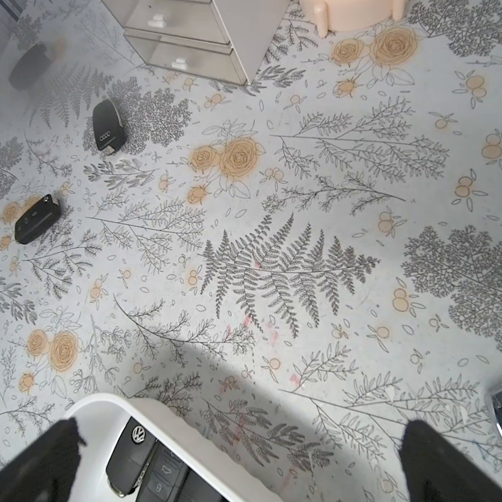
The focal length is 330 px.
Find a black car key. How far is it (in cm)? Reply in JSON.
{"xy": [166, 472], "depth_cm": 26.6}
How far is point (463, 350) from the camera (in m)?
0.24
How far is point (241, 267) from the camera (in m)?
0.31
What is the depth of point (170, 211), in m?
0.35
